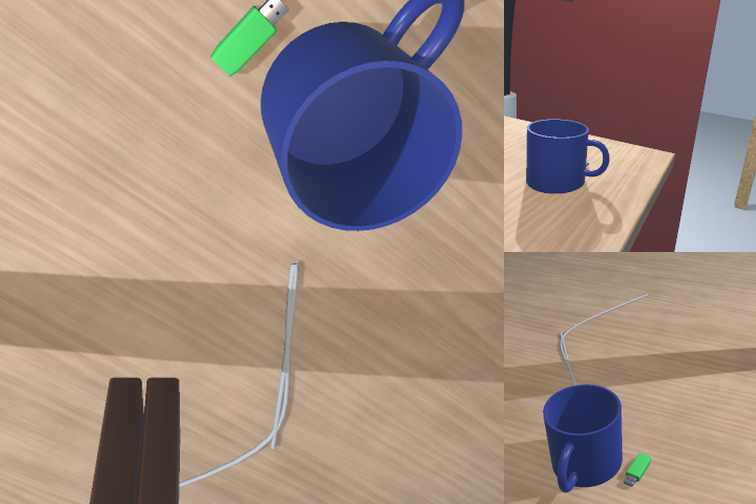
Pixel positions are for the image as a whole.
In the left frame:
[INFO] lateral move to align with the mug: Right by 11.7 centimeters.
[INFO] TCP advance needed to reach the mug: 26.9 centimeters.
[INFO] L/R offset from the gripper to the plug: Right by 4.2 centimeters.
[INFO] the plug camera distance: 33.4 centimeters.
